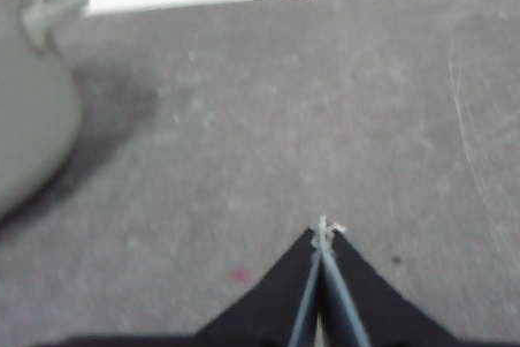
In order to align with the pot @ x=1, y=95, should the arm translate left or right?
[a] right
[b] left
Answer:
[b]
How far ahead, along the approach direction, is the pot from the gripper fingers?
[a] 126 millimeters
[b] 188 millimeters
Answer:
[b]
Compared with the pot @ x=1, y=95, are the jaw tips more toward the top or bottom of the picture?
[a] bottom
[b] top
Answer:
[a]
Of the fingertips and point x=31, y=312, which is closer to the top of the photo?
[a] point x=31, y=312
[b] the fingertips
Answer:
[b]
